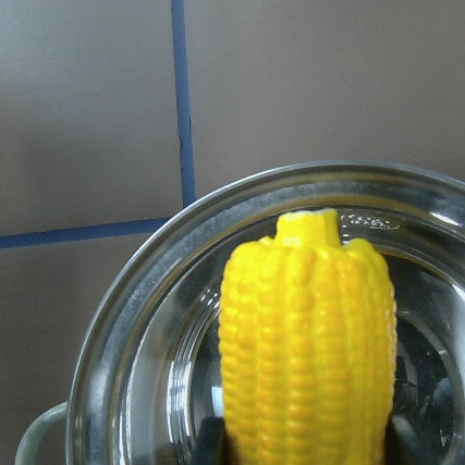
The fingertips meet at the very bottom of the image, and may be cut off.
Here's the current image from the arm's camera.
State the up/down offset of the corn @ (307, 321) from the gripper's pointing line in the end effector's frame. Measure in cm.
Up: 4.7 cm
